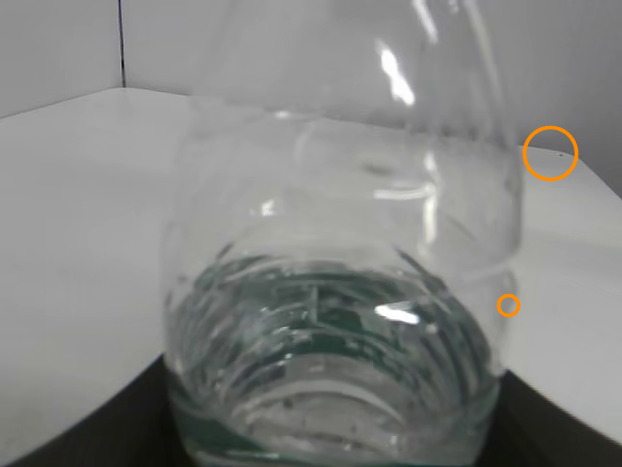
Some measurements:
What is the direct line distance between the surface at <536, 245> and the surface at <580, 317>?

3.1 inches

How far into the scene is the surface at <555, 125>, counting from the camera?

19.7 inches

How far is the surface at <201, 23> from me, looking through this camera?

22.7 inches

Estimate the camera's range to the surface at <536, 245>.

12.8 inches

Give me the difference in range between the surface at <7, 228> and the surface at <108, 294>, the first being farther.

1.8 inches

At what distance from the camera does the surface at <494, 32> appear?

18.9 inches

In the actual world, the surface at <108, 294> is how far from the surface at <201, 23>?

17.2 inches

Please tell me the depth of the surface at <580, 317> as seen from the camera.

10.0 inches

